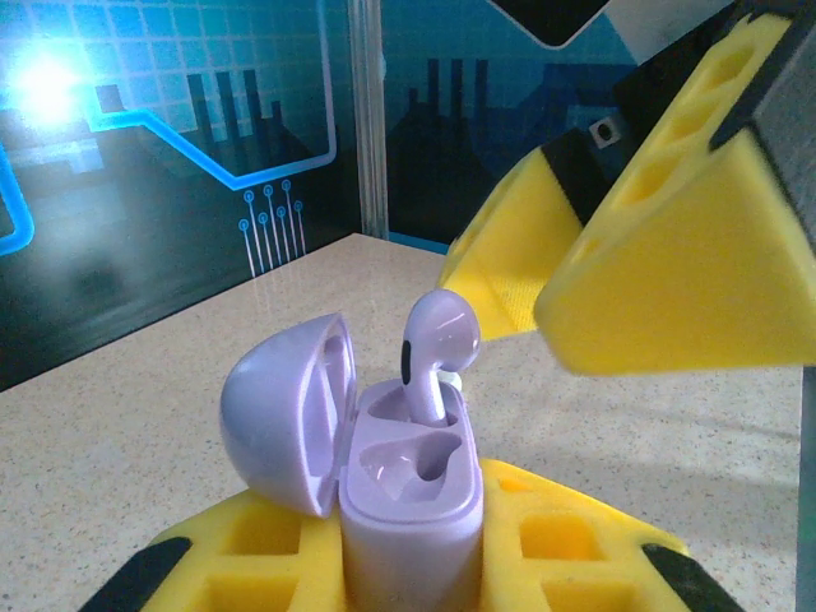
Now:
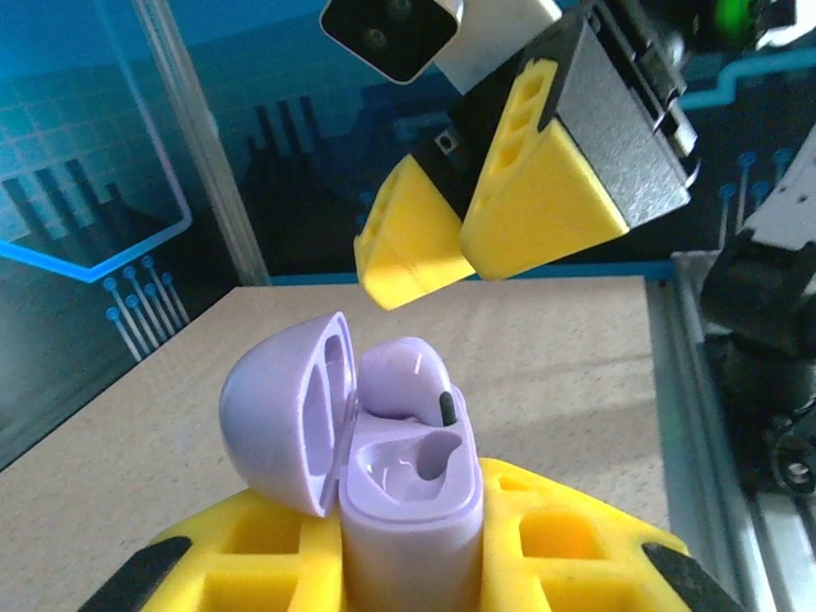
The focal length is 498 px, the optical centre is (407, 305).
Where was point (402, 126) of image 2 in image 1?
[574, 114]
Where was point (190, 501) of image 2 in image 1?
hidden
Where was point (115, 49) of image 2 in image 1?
out of view
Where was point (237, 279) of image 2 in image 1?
[359, 225]
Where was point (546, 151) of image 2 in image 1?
moved
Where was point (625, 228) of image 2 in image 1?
moved
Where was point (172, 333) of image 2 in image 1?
[288, 259]
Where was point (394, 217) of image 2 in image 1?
moved
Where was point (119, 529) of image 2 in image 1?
[207, 428]
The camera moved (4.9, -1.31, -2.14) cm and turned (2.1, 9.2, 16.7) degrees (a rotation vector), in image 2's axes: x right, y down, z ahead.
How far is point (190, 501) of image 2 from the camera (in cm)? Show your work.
Match in image 1: hidden, so can't triangulate
Estimated depth ≈ 47.4 cm
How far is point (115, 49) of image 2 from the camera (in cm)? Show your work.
Match in image 1: out of view, so can't triangulate
Estimated depth ≈ 72.3 cm
